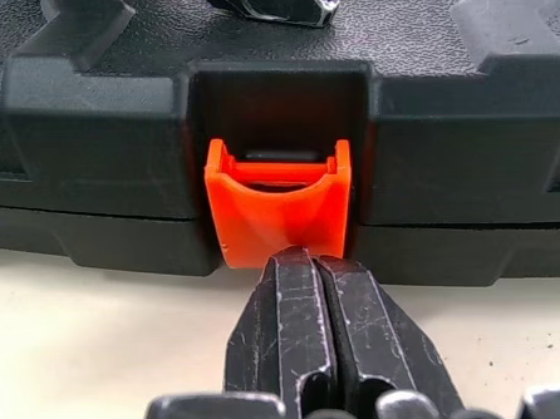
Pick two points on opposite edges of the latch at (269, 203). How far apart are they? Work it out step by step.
Real span ≈ 2.7 cm
Opposite edges: (208, 203), (349, 204)
Span in pixels = sqrt((349 - 208)^2 + (204 - 203)^2) = 141 px
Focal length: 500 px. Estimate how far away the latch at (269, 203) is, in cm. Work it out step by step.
Distance = focal length * real span / span in pixels = 500 * 2.7 / 141 = 9.6 cm
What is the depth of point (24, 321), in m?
0.135
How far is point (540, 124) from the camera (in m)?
0.090
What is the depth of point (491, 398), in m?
0.115
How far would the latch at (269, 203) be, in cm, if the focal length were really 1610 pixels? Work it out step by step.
Distance = focal length * real span / span in pixels = 1610 * 2.7 / 141 = 30.8 cm
